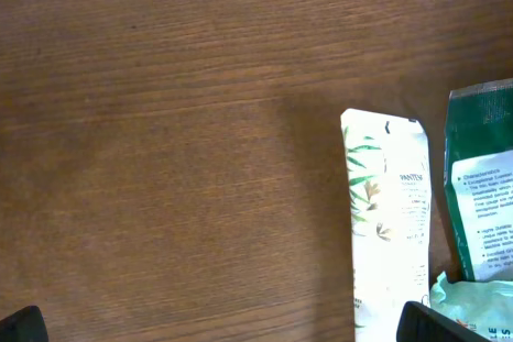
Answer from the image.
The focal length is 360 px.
For someone opposite the camera, to bring the pale pouch at [383, 138] closer to the green packet at [511, 119], should I say move it to your left or right?
Answer: left
A pointer held at the pale pouch at [383, 138] should indicate the green packet at [511, 119]. Which way in the image does it aim horizontally, right or left?
Answer: right
